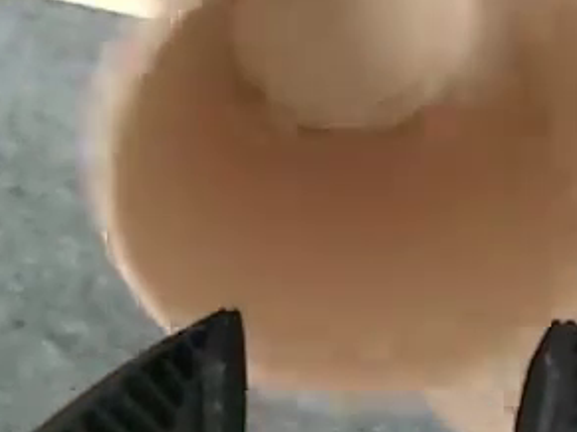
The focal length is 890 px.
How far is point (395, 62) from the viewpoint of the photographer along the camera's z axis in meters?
0.208

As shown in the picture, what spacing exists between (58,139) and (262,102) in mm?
49

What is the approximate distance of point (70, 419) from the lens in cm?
10.3

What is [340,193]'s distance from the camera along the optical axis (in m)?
0.202

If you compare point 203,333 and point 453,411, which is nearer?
point 203,333

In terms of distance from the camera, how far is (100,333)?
0.235 metres

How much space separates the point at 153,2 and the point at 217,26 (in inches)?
0.60

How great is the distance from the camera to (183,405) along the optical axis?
11.2cm

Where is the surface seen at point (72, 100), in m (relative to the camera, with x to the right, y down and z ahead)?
(-0.050, -0.027, 0.210)

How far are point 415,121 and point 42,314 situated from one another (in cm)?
10.7

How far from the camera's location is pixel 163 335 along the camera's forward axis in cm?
23.6

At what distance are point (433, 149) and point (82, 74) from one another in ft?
0.272

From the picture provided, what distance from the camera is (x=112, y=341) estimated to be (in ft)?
0.774

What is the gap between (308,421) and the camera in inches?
9.79

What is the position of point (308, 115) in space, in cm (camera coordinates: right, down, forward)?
(0.5, -2.4, 21.2)

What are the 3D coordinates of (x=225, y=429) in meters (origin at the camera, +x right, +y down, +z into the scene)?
(-0.009, 0.029, 0.122)

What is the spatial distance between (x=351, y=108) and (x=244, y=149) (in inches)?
1.19

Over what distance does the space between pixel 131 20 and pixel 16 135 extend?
0.039 m

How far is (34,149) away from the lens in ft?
0.703
